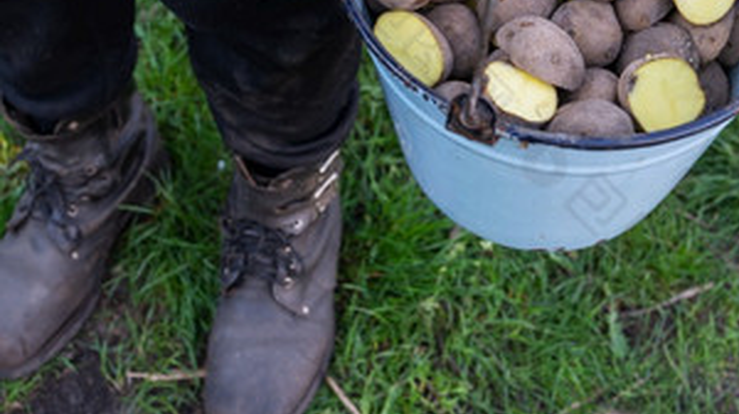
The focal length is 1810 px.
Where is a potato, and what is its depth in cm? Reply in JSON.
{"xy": [543, 50], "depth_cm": 116.0}
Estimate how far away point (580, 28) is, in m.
1.211
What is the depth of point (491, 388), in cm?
133.5
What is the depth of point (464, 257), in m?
1.391
